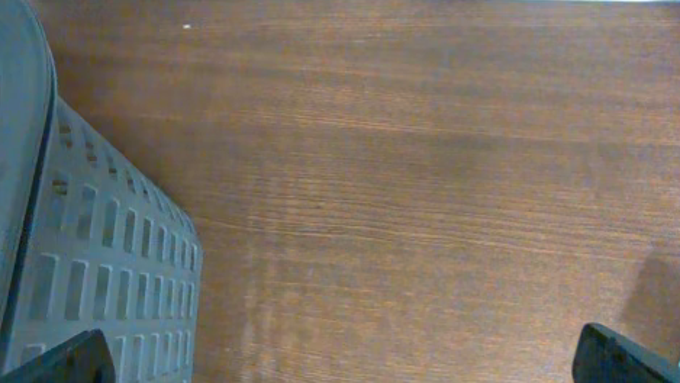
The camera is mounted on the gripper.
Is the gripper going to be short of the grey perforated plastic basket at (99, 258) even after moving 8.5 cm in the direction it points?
yes
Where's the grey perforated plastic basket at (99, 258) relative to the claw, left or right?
The answer is left.
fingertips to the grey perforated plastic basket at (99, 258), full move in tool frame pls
Move 12.8 cm left, 6.8 cm down and 13.1 cm forward.
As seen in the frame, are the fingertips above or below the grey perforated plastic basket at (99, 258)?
The fingertips appear below the grey perforated plastic basket at (99, 258) in the frame.
